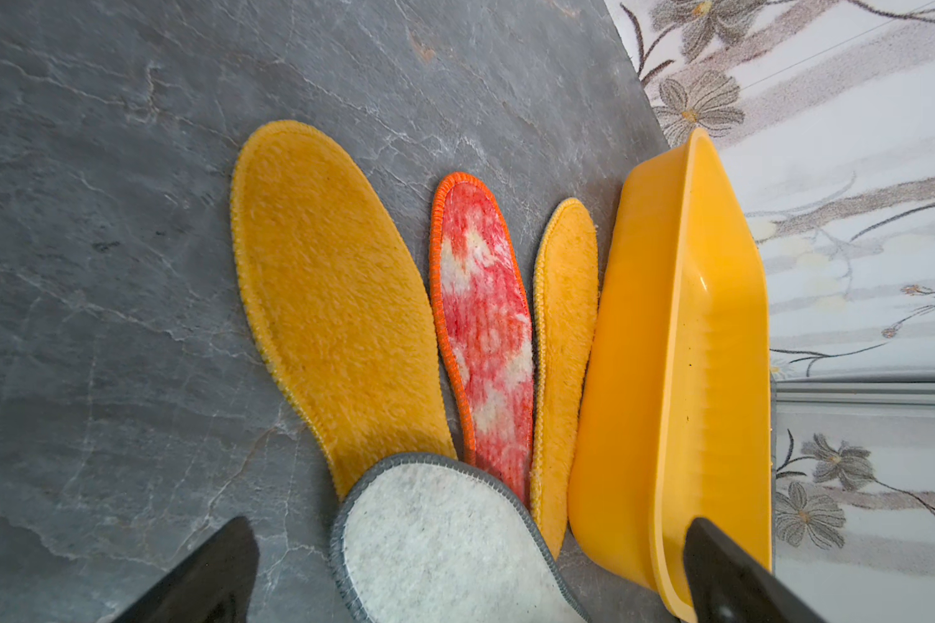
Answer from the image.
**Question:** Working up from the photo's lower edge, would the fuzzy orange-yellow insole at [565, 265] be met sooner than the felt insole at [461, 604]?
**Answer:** no

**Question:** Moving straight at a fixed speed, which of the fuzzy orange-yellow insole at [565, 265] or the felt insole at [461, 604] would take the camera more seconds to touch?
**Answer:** the fuzzy orange-yellow insole

